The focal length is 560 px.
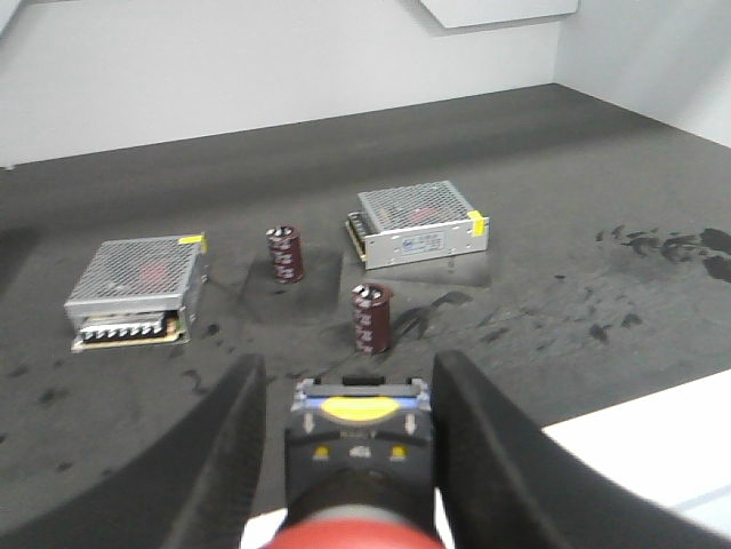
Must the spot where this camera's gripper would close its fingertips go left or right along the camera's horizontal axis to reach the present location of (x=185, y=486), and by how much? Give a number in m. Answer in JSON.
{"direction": "left", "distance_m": 0.021}

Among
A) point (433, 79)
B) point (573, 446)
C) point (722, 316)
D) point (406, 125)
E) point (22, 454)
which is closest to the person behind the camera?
point (573, 446)

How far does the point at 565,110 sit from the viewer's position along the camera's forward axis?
0.970m

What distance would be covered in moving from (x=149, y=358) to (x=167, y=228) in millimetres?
241

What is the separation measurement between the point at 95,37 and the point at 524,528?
3.079 ft

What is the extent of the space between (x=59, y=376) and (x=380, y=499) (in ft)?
1.458

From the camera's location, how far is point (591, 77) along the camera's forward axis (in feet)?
3.369

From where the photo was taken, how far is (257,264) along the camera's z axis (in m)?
0.592

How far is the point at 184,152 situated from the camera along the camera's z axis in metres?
0.901

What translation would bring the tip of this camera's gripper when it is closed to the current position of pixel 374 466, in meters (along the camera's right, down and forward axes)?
(0.004, 0.009, -0.019)

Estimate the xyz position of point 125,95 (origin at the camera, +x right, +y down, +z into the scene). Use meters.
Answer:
(-0.356, -0.246, 0.895)

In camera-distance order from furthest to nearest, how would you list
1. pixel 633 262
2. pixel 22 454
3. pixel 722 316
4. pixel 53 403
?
pixel 633 262, pixel 722 316, pixel 53 403, pixel 22 454

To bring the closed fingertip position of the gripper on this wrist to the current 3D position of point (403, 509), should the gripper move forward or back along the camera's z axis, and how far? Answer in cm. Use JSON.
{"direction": "back", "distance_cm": 3.0}

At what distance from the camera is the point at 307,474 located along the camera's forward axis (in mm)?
102

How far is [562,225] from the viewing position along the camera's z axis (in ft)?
2.054

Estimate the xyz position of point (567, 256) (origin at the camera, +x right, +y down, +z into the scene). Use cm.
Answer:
(22.0, 0.6, 57.1)

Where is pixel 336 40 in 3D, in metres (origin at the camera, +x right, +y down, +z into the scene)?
(-0.023, -0.355, 0.952)

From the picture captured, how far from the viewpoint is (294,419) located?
109 mm

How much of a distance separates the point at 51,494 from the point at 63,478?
0.48 inches

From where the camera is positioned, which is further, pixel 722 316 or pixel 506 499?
pixel 722 316

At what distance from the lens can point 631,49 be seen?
0.927m

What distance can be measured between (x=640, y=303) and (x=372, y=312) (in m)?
0.245

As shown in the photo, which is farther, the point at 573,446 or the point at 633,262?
the point at 633,262

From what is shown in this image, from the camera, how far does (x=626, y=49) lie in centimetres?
93.5

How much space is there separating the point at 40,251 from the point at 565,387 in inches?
22.39

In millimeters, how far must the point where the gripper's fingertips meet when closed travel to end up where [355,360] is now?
340

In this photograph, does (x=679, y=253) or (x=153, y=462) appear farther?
(x=679, y=253)
